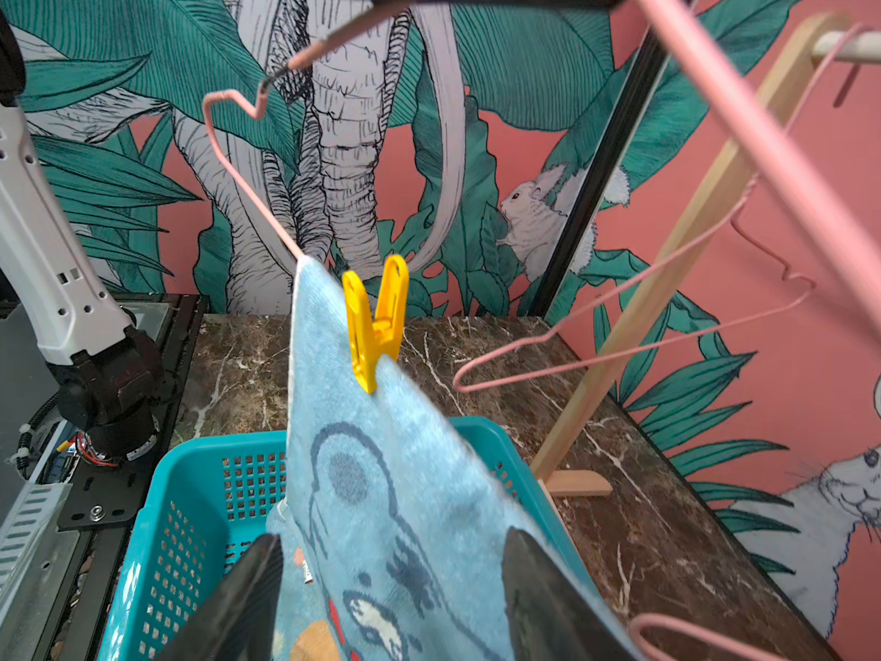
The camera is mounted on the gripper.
* **move to the yellow clothespin in tool frame:** 1 cm left, 2 cm up, 7 cm forward
* **the towel at (397,517) depth (from camera):** 16 cm
